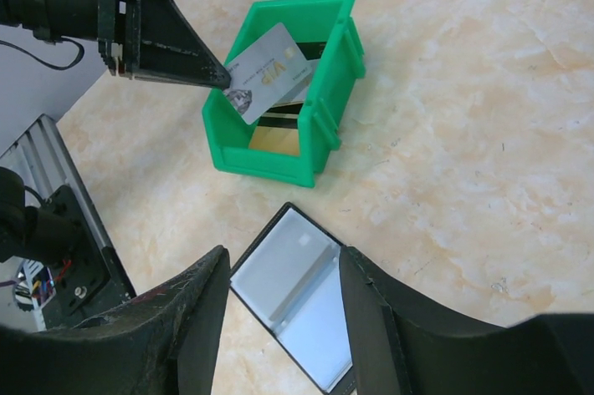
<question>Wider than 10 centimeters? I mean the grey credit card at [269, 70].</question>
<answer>No</answer>
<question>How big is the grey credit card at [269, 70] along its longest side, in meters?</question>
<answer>Roughly 0.08 meters</answer>
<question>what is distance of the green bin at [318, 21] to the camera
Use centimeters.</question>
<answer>Roughly 37 centimeters</answer>
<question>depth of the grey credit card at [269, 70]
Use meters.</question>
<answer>Roughly 0.33 meters</answer>
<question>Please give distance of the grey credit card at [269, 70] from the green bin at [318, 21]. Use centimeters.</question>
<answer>Roughly 9 centimeters</answer>
